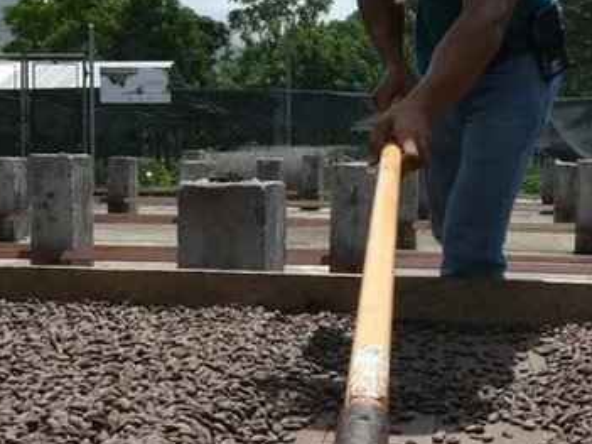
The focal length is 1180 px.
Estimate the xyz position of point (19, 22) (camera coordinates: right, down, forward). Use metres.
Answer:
(-10.19, -7.38, 44.58)

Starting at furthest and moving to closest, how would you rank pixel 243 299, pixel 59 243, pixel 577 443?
pixel 59 243 > pixel 243 299 > pixel 577 443

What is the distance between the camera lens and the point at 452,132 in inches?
155

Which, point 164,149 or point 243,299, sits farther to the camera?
point 164,149

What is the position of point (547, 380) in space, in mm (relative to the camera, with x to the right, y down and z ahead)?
(671, 423, 3128)

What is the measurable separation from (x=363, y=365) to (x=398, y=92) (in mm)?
2007

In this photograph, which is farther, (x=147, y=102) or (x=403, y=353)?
(x=147, y=102)

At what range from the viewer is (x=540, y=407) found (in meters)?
2.89

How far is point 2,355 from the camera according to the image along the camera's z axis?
3.36m

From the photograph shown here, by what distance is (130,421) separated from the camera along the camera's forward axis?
2.69m

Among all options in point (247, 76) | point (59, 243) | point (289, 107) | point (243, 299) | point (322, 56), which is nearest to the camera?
point (243, 299)

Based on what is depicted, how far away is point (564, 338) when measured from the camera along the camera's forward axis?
3583mm

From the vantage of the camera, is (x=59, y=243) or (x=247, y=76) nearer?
(x=59, y=243)

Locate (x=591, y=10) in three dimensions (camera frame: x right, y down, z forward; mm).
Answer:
(11699, -8362, 45975)

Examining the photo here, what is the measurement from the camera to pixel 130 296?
417cm

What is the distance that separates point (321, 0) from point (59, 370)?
197 ft

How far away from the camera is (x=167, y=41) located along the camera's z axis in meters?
46.3

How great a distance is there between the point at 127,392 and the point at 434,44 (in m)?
1.62

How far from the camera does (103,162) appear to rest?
58.3 ft

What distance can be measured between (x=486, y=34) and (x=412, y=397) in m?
1.00

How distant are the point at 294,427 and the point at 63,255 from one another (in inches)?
153

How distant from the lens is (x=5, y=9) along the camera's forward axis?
45.3 meters

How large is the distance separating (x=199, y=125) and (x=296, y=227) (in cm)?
828
